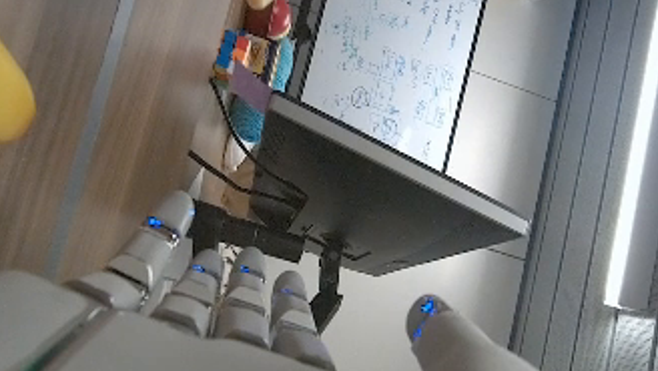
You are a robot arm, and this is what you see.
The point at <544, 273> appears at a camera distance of 2.2 meters.
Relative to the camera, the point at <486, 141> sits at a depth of 2.4 meters.
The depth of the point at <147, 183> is 0.4 meters.
